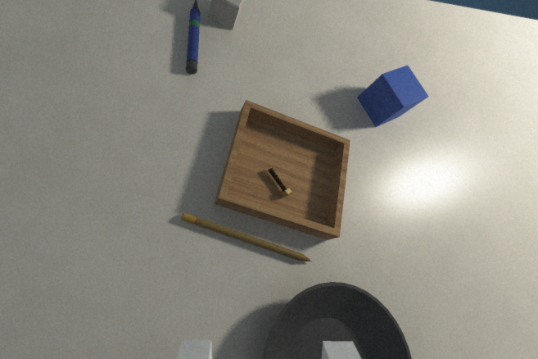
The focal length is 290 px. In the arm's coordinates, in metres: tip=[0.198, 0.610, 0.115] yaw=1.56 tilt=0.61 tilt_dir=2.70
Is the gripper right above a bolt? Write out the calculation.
Bolt: at (279, 182)
Going straight down, the gripper lands at: (211, 320)
Offset right in the picture ≈ 0.063 m
Offset up in the picture ≈ 0.128 m
Picture right, in the arm's axes = (cos(yaw), sin(yaw)) = (cos(1.56), sin(1.56)) = (0.011, 1.000)
Picture up, in the arm's axes = (-sin(yaw), cos(yaw)) = (-1.000, 0.011)
Move = offset right · picture right + offset up · picture up = 0.063 · (0.011, 1.000) + 0.128 · (-1.000, 0.011) = (-0.127, 0.064) m
Goal = tip + move = (0.198, 0.610) + (-0.127, 0.064) = (0.071, 0.674) m
Distance to move = √((-0.127)² + 0.064²) = 0.142 m
Lined up (within 0.02 m)? 0.142 ≥ 0.02, so no
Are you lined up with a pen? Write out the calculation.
Pen: at (244, 238)
Going straight down, the gripper lands at: (211, 320)
Offset right in the picture ≈ 0.027 m
Offset up in the picture ≈ 0.070 m
Picture right, in the arm's axes = (cos(yaw), sin(yaw)) = (cos(1.56), sin(1.56)) = (0.011, 1.000)
Picture up, in the arm's axes = (-sin(yaw), cos(yaw)) = (-1.000, 0.011)
Move = offset right · picture right + offset up · picture up = 0.027 · (0.011, 1.000) + 0.070 · (-1.000, 0.011) = (-0.070, 0.028) m
Goal = tip + move = (0.198, 0.610) + (-0.070, 0.028) = (0.128, 0.638) m
Distance to move = √((-0.070)² + 0.028²) = 0.075 m
Lined up (within 0.02 m)? 0.075 ≥ 0.02, so no
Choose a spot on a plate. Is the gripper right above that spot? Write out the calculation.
Plate: at (335, 322)
Going straight down, the gripper lands at: (211, 320)
Offset right in the picture ≈ 0.116 m
Offset up in the picture ≈ -0.003 m
Picture right, in the arm's axes = (cos(yaw), sin(yaw)) = (cos(1.56), sin(1.56)) = (0.011, 1.000)
Picture up, in the arm's axes = (-sin(yaw), cos(yaw)) = (-1.000, 0.011)
Move = offset right · picture right + offset up · picture up = 0.116 · (0.011, 1.000) + (-0.003) · (-1.000, 0.011) = (0.004, 0.116) m
Goal = tip + move = (0.198, 0.610) + (0.004, 0.116) = (0.202, 0.726) m
Distance to move = √(0.004² + 0.116²) = 0.116 m
Lined up (within 0.02 m)? 0.116 ≥ 0.02, so no
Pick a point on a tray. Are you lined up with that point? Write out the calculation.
Tray: at (294, 163)
Going straight down, the gripper lands at: (211, 320)
Offset right in the picture ≈ 0.084 m
Offset up in the picture ≈ 0.153 m
Picture right, in the arm's axes = (cos(yaw), sin(yaw)) = (cos(1.56), sin(1.56)) = (0.011, 1.000)
Picture up, in the arm's axes = (-sin(yaw), cos(yaw)) = (-1.000, 0.011)
Move = offset right · picture right + offset up · picture up = 0.084 · (0.011, 1.000) + 0.153 · (-1.000, 0.011) = (-0.152, 0.086) m
Goal = tip + move = (0.198, 0.610) + (-0.152, 0.086) = (0.046, 0.696) m
Distance to move = √((-0.152)² + 0.086²) = 0.175 m
Lined up (within 0.02 m)? 0.175 ≥ 0.02, so no
